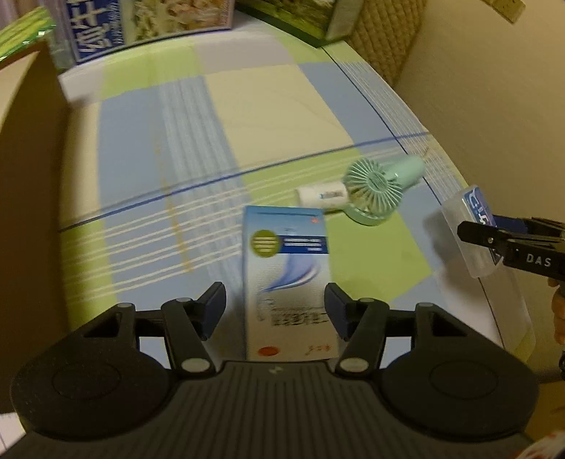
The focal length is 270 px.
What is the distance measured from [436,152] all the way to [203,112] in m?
0.33

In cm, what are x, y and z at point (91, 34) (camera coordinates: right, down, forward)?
(-29.1, -29.7, 25.1)

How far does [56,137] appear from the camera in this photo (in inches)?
8.10

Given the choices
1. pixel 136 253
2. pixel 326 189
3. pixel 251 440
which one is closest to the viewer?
pixel 251 440

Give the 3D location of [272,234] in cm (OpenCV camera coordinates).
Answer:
(-0.7, 0.4, 20.2)

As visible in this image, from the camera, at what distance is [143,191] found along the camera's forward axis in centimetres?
23.5

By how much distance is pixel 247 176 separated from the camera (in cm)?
26.5

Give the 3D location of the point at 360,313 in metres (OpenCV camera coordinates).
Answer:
(0.032, 0.035, 0.105)

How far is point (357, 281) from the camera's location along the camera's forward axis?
24.3 cm

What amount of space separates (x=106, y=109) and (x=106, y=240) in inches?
7.11

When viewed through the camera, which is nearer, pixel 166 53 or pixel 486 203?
pixel 486 203

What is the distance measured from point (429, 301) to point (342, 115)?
0.836 ft

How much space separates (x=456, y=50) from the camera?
0.57 metres

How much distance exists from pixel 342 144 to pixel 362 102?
10.4 cm

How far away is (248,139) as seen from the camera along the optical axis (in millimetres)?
284

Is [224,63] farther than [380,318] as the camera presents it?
Yes

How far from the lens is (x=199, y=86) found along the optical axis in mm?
304

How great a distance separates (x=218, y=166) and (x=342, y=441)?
0.26m

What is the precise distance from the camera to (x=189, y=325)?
0.264 feet

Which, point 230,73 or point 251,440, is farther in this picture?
point 230,73

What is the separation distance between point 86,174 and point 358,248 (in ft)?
0.96

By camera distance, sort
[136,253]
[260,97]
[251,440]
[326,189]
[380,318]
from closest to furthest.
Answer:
[251,440] < [380,318] < [136,253] < [326,189] < [260,97]

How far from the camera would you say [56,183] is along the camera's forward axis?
0.20 m
